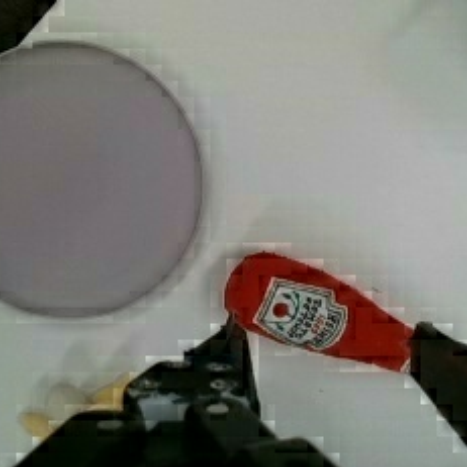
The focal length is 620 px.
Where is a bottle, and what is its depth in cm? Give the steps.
Location: (320, 324)
Edges: (309, 348), (333, 277)
Size in pixels = sqrt((333 - 309)**2 + (348 - 277)**2) = 75 px
True size ~ 6.6 cm
Depth = focal length * true size / size in pixels = 620 * 6.6 / 75 = 54.6 cm
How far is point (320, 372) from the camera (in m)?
0.58
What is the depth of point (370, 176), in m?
0.59
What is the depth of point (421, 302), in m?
0.58
